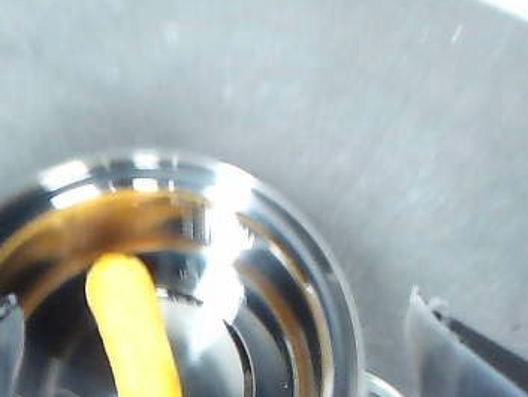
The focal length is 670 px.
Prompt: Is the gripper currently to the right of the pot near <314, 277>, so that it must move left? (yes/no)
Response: No

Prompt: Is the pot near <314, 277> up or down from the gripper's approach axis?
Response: down

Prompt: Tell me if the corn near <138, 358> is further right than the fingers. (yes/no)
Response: No

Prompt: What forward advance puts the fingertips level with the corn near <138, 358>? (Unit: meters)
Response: 0.223

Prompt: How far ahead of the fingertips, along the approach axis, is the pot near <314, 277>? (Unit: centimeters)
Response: 22.8

